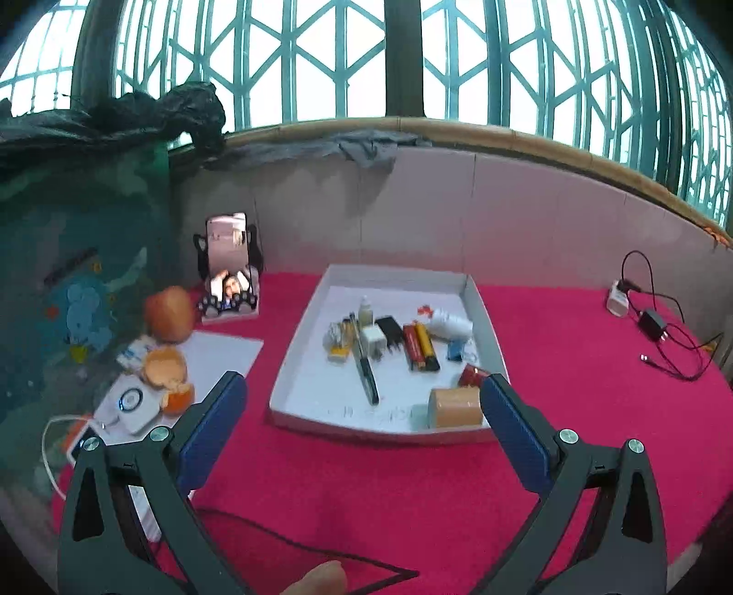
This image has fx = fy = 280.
Which object has the greater depth, the point at x=371, y=499 or the point at x=192, y=344?
Answer:
point at x=192, y=344
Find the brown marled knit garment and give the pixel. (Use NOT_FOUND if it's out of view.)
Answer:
NOT_FOUND
Please tell me the depth of the tan roll as seen from the camera. In inches, please. Round it. Just the number. (Use NOT_FOUND if it's out of view.)
Answer:
10
Point to the stand, then give the depth in inches. (Use NOT_FOUND if it's out of view.)
Answer:
x=256, y=255, 19 inches
Find a black pen. Give the pixel, then the depth in inches. (Use NOT_FOUND if it's out of view.)
Answer:
x=367, y=371, 13 inches
